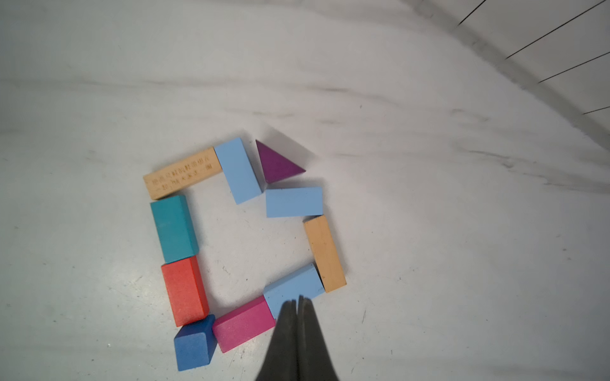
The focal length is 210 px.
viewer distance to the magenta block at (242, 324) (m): 0.215
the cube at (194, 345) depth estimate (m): 0.194
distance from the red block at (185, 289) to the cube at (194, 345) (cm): 4.7
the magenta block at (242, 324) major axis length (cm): 5.7
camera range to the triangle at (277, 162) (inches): 8.1
